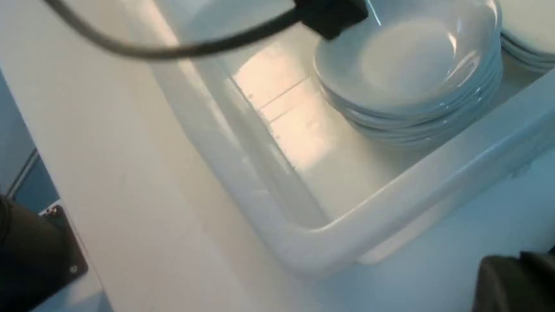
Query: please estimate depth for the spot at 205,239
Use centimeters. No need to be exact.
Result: 50 cm
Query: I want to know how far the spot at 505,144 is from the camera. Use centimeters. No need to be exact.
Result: 31 cm
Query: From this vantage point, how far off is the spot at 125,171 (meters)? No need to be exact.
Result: 0.56 m
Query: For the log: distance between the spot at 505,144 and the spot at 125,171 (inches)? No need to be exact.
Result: 14 in
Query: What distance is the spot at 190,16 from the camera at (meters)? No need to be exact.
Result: 0.60 m
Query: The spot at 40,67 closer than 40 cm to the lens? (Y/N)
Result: N
